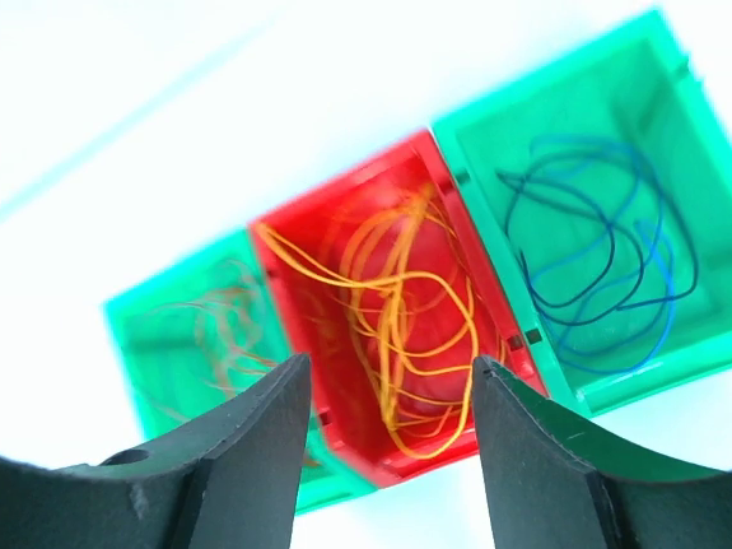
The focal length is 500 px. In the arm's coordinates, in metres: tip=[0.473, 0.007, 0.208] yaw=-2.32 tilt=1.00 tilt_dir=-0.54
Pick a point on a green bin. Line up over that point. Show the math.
Green bin: at (579, 115)
Spot straight below the gripper: (484, 356)
Gap right in the image ≈ 0.065 m
Gap up in the image ≈ 0.146 m
Image right, in the arm's axes = (cos(yaw), sin(yaw)) = (cos(-2.32), sin(-2.32)) = (-0.681, -0.732)
Image up, in the arm's axes = (-sin(yaw), cos(yaw)) = (0.732, -0.681)
Move = gap right × image right + gap up × image up = 0.065 × (-0.681, -0.732) + 0.146 × (0.732, -0.681) = (0.063, -0.147) m
New position = tip + move = (0.473, 0.007) + (0.063, -0.147) = (0.536, -0.140) m
Length of the move = √(0.063² + (-0.147)²) = 0.160 m
Already lined up (within 0.02 m)? 0.160 ≥ 0.02, so no
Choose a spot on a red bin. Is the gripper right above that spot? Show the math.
Red bin: at (299, 293)
Spot straight below the gripper: (484, 356)
Gap right in the image ≈ -0.098 m
Gap up in the image ≈ 0.038 m
Image right, in the arm's axes = (cos(yaw), sin(yaw)) = (cos(-2.32), sin(-2.32)) = (-0.681, -0.732)
Image up, in the arm's axes = (-sin(yaw), cos(yaw)) = (0.732, -0.681)
Move = gap right × image right + gap up × image up = -0.098 × (-0.681, -0.732) + 0.038 × (0.732, -0.681) = (0.095, 0.046) m
New position = tip + move = (0.473, 0.007) + (0.095, 0.046) = (0.568, 0.053) m
Length of the move = √(0.095² + 0.046²) = 0.106 m
Lined up (within 0.02 m)? 0.106 ≥ 0.02, so no
